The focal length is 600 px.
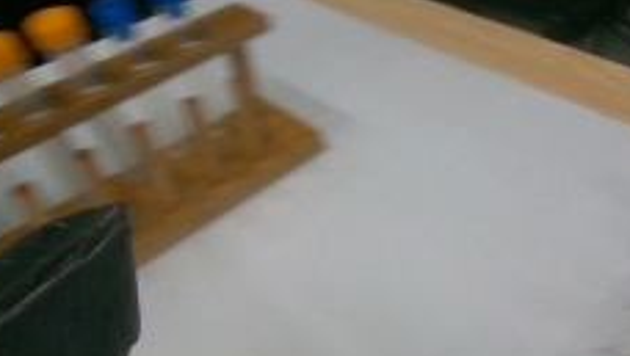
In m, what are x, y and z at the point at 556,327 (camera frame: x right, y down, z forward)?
(0.113, 0.070, 0.269)

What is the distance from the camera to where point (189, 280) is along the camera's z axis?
32.7 cm

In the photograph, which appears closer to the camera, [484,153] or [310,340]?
[310,340]

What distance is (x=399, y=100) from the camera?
1.403 feet

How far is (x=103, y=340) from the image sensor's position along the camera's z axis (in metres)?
0.08

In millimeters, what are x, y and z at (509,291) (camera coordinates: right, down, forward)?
(97, 56, 289)

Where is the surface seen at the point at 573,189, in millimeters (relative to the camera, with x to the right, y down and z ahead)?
(150, 6, 336)

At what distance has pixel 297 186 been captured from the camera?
1.220 ft

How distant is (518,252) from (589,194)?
0.206 feet

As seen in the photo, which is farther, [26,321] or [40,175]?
[40,175]

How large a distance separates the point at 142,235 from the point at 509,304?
19.7 cm

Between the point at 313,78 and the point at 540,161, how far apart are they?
18.8 centimetres

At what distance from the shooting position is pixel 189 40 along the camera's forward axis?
14.07 inches

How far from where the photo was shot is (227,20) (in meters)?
0.36

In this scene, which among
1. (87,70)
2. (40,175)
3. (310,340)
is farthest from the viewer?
(40,175)

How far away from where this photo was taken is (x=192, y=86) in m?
0.48

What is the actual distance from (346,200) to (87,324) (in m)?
0.28

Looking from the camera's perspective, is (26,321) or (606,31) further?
(606,31)

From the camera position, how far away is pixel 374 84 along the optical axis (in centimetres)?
44.9

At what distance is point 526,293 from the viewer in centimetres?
28.6

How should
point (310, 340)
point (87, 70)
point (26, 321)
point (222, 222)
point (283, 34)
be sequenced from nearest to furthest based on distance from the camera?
point (26, 321), point (310, 340), point (87, 70), point (222, 222), point (283, 34)

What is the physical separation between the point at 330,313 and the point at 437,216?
8.6 cm

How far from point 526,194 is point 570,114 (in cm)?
8.8
